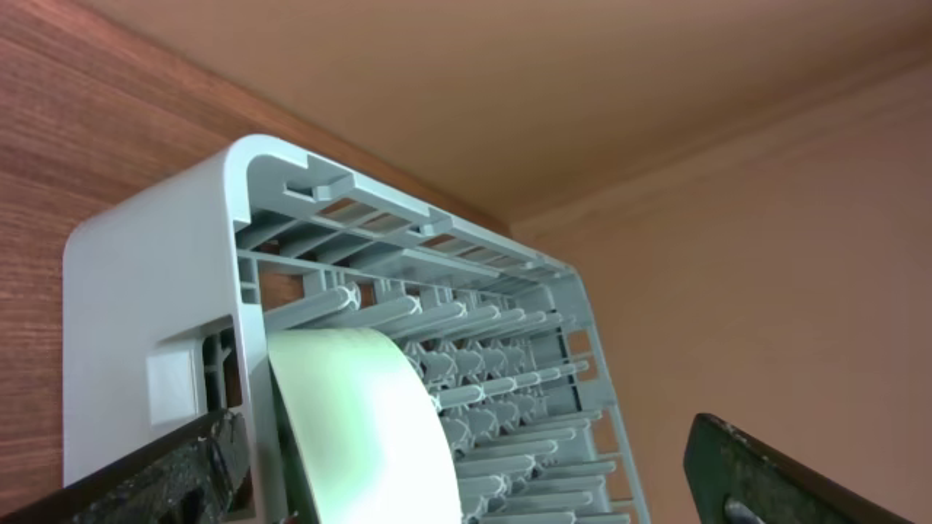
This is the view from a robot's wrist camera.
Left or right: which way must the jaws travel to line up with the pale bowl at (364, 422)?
left
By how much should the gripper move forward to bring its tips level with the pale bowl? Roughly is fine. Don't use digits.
four centimetres
